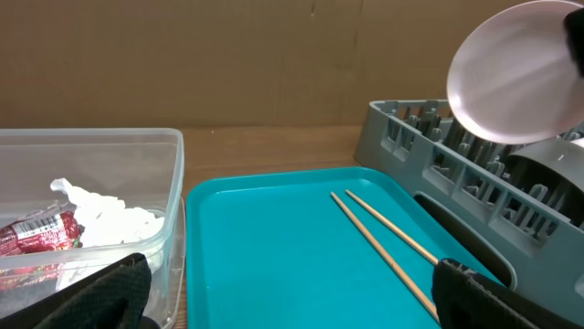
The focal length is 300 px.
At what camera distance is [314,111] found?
64.4 centimetres

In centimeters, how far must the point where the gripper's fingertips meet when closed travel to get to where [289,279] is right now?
21.3

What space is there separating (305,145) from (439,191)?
260mm

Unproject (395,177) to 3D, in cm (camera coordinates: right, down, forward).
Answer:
(15.4, 1.8, 44.7)

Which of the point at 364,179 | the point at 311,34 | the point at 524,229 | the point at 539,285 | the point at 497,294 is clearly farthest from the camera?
the point at 311,34

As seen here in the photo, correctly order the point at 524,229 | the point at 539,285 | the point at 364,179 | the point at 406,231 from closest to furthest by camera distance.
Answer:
the point at 539,285 → the point at 524,229 → the point at 406,231 → the point at 364,179

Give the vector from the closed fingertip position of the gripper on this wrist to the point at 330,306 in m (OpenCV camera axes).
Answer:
(0.035, 0.096, 0.176)

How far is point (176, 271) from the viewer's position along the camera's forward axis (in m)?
0.28

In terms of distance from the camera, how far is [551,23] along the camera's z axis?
0.35 m

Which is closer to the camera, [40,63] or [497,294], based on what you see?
[497,294]

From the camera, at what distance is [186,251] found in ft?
0.98

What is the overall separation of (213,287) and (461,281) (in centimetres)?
24.5

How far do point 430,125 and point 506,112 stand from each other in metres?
0.17

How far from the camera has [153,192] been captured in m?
0.36

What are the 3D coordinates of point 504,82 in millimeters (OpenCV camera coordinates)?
(293, -115, 407)

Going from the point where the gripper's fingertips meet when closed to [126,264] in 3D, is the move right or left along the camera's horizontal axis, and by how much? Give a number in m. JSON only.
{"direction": "left", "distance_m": 0.046}

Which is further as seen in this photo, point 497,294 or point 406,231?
point 406,231

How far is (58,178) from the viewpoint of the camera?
32.0cm

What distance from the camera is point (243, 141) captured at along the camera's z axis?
55.5 cm

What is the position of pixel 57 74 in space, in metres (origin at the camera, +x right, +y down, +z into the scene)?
(-0.395, -0.153, 0.492)

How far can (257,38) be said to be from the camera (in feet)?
1.77

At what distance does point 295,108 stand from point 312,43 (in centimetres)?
13.3

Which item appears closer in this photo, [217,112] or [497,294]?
[497,294]

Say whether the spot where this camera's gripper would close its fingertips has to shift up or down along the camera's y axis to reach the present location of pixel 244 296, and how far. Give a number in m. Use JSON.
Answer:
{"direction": "down", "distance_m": 0.086}

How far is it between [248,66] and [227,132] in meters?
0.13

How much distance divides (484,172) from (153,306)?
347mm

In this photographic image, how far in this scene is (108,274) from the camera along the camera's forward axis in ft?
0.25
